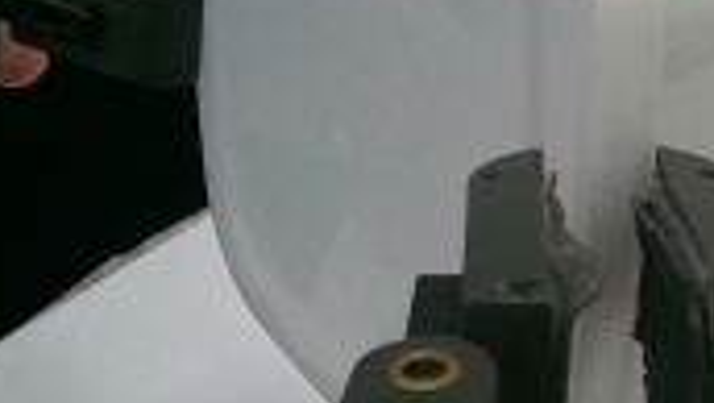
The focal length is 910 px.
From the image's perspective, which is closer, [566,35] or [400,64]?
[566,35]

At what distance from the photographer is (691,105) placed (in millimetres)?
128

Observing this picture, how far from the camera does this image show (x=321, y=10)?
172 millimetres

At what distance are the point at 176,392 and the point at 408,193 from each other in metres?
0.38

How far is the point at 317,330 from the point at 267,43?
2.42 inches

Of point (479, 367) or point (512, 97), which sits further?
point (512, 97)

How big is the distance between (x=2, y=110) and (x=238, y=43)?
3.922 feet

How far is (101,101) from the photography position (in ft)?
4.50

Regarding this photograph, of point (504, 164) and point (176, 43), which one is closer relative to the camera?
point (504, 164)

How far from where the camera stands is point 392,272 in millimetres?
174

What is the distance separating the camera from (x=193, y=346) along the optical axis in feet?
1.76

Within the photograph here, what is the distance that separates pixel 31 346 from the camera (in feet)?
1.92

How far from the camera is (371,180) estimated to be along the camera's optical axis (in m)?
0.17

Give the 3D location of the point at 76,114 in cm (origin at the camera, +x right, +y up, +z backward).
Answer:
(-38.7, 12.5, -136.3)

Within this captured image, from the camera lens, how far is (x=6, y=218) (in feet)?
4.54

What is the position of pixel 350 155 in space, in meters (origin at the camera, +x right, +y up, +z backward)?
(0.000, 0.009, -0.176)

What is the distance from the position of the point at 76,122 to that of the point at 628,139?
4.369ft

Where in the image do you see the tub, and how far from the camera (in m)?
[408, 31], 0.150 m
